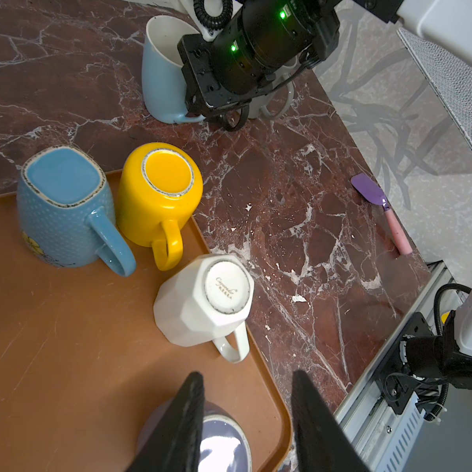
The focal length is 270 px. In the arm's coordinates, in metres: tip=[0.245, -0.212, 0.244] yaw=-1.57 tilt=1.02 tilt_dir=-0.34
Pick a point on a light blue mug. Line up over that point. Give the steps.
Light blue mug: pixel (64, 197)
Where the gripper would land: (139, 381)
Error right in the image ~ -0.092 m
Error up in the image ~ 0.120 m
Image right, in the arm's axes = (cos(yaw), sin(yaw)) = (cos(-1.57), sin(-1.57)) = (0.001, -1.000)
Image up, in the arm's axes = (-sin(yaw), cos(yaw)) = (1.000, 0.001)
Move = error right * image right + error up * image up = -0.092 * (0.001, -1.000) + 0.120 * (1.000, 0.001) = (0.120, 0.092) m
Goal = tip + move = (0.245, -0.212) + (0.120, 0.092) = (0.365, -0.120) m
Distance to move = sqrt(0.120**2 + 0.092**2) = 0.151 m
Lined up before the move (within 0.02 m)? 0.151 >= 0.02, so no
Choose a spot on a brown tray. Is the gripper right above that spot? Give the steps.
Brown tray: pixel (41, 364)
Where the gripper would land: (139, 381)
Error right in the image ~ -0.088 m
Error up in the image ~ 0.014 m
Image right, in the arm's axes = (cos(yaw), sin(yaw)) = (cos(-1.57), sin(-1.57)) = (0.001, -1.000)
Image up, in the arm's axes = (-sin(yaw), cos(yaw)) = (1.000, 0.001)
Move = error right * image right + error up * image up = -0.088 * (0.001, -1.000) + 0.014 * (1.000, 0.001) = (0.014, 0.088) m
Goal = tip + move = (0.245, -0.212) + (0.014, 0.088) = (0.259, -0.124) m
Distance to move = sqrt(0.014**2 + 0.088**2) = 0.089 m
Lined up (within 0.02 m)? 0.089 >= 0.02, so no
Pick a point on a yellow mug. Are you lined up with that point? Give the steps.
Yellow mug: pixel (161, 179)
Where the gripper would land: (139, 381)
Error right in the image ~ -0.023 m, ignoring height (the point only appears right of the landing spot because of the viewpoint)
Error up in the image ~ 0.164 m
Image right, in the arm's axes = (cos(yaw), sin(yaw)) = (cos(-1.57), sin(-1.57)) = (0.001, -1.000)
Image up, in the arm's axes = (-sin(yaw), cos(yaw)) = (1.000, 0.001)
Move = error right * image right + error up * image up = -0.023 * (0.001, -1.000) + 0.164 * (1.000, 0.001) = (0.164, 0.023) m
Goal = tip + move = (0.245, -0.212) + (0.164, 0.023) = (0.409, -0.189) m
Distance to move = sqrt(0.164**2 + 0.023**2) = 0.166 m
Lined up (within 0.02 m)? 0.166 >= 0.02, so no
